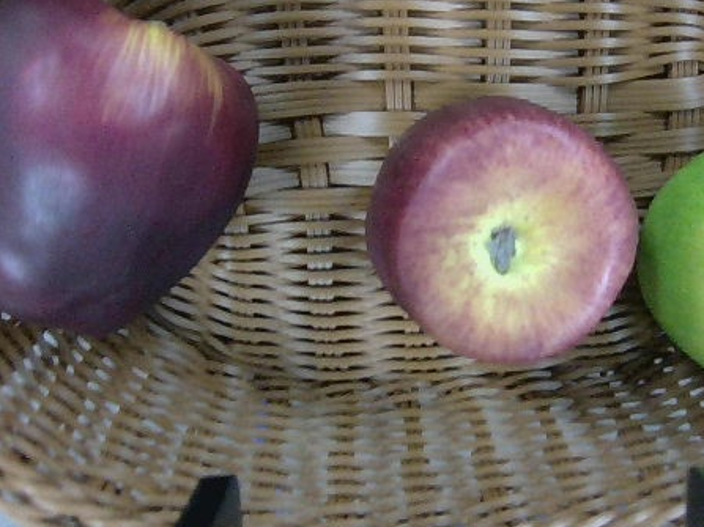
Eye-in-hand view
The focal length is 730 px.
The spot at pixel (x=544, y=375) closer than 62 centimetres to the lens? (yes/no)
yes

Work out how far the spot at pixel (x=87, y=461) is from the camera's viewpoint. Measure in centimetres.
21.7 centimetres or so.

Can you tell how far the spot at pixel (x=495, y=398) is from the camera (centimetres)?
Roughly 26.3 centimetres from the viewpoint.

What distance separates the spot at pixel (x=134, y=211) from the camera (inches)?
The depth is 7.1 inches.

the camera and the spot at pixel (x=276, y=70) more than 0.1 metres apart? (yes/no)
yes

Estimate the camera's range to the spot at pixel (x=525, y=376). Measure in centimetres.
It's about 26.9 centimetres away.

